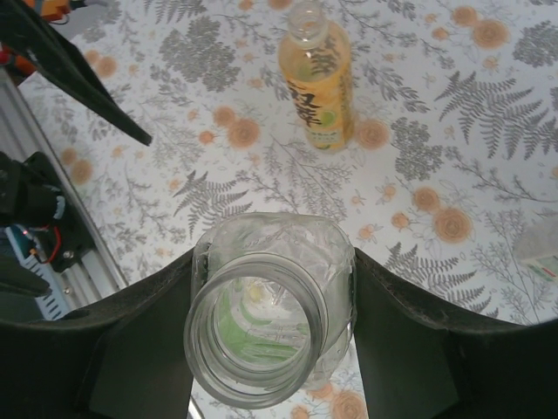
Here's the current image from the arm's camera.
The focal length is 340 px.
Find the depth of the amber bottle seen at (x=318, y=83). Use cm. ~28.7 cm.
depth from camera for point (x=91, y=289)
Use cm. ~48.3 cm.
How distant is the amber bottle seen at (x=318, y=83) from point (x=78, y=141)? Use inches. ~17.2 in.
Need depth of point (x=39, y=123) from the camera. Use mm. ~572 mm.
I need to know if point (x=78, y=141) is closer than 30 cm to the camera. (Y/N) N.
